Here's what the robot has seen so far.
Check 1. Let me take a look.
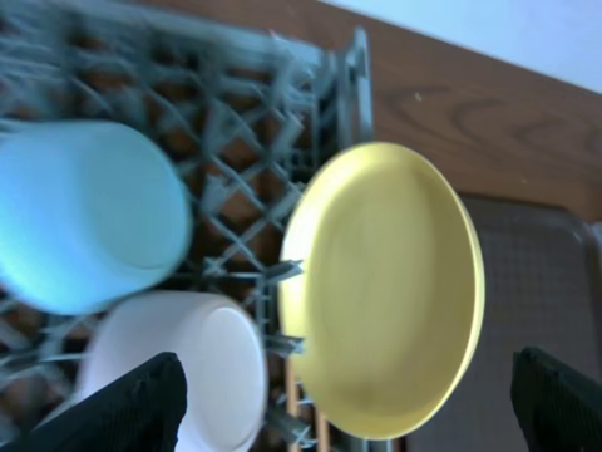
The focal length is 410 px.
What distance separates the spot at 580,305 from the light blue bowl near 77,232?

About 534 millimetres, straight-line.

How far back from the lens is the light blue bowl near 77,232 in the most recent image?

Somewhere near 217 millimetres.

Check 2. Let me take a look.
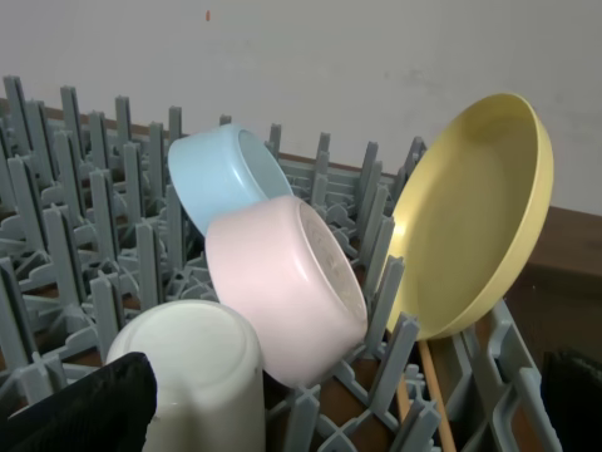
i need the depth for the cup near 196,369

Looks like 157 millimetres.

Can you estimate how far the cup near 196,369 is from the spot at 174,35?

Somewhere around 520 millimetres.

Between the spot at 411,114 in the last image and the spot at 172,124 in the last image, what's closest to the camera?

The spot at 172,124 in the last image is in front.

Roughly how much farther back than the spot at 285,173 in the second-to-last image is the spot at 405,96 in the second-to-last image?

Close to 86 millimetres.

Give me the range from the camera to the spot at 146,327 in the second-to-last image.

Roughly 225 millimetres.

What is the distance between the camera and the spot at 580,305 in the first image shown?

I'd estimate 471 millimetres.

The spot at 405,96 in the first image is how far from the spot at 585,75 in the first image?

I'd say 308 millimetres.

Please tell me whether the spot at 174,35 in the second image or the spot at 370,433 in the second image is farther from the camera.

The spot at 174,35 in the second image, it's more distant.

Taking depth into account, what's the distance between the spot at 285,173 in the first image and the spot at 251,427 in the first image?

Close to 208 millimetres.

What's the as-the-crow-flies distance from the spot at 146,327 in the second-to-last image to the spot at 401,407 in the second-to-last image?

~148 millimetres

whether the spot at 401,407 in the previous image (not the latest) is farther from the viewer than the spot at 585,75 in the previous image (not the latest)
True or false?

false

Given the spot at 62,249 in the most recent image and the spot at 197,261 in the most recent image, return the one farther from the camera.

I think the spot at 197,261 in the most recent image.

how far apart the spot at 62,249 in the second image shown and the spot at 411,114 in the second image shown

About 460 millimetres apart.

